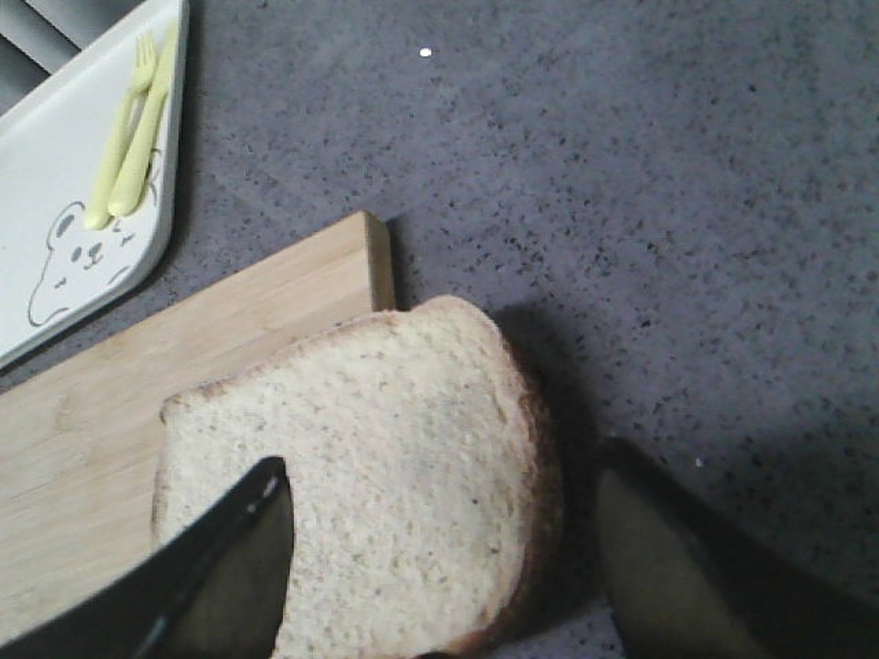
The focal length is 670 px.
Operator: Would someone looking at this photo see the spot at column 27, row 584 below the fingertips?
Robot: Yes.
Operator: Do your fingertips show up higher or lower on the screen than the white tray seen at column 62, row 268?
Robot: The fingertips are lower in the shot.
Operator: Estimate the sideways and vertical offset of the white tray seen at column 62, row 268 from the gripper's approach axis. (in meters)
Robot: It's 0.226 m left and 0.046 m down in the gripper's frame.
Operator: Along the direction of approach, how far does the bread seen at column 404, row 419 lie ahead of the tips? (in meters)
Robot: The bread seen at column 404, row 419: 0.071 m.
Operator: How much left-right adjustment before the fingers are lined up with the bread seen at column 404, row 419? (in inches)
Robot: Maybe 0.5 in left.
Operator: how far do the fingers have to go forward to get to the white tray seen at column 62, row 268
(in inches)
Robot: 11.4 in forward.
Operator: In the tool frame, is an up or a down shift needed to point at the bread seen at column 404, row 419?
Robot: In the gripper frame, pointing straight at the bread seen at column 404, row 419 requires the gripper to move down.
